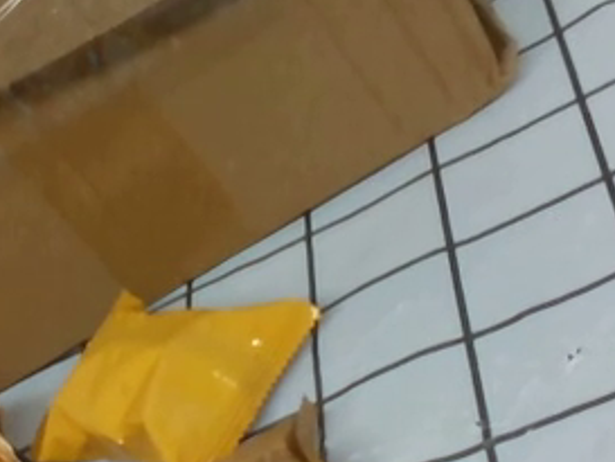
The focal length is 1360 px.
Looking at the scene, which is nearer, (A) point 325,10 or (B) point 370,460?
(B) point 370,460

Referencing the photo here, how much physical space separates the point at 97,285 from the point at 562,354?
0.583ft

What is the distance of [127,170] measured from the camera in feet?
1.504

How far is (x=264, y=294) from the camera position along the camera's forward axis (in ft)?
1.530

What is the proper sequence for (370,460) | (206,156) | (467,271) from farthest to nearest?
(206,156)
(467,271)
(370,460)

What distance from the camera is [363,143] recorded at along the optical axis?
47.5cm

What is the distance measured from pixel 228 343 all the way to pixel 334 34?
0.343ft

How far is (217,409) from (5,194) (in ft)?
0.351

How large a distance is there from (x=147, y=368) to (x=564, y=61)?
0.173m

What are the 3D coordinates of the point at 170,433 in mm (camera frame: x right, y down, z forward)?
(-42, 62, 413)

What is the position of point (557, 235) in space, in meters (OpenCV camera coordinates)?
(0.073, 0.002, 0.415)

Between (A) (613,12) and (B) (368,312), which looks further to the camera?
(A) (613,12)

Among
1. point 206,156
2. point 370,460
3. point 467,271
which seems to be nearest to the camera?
point 370,460

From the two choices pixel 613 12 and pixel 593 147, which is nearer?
pixel 593 147

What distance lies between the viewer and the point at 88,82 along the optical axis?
0.434 m

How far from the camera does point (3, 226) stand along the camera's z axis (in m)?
0.461

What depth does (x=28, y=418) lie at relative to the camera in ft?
1.564

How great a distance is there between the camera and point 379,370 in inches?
16.20

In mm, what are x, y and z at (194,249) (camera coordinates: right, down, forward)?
(-40, 6, 485)

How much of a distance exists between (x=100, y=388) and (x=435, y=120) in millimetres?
146

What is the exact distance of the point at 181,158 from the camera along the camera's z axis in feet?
1.513

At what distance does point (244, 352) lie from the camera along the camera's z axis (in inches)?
16.63

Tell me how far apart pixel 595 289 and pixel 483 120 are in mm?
100
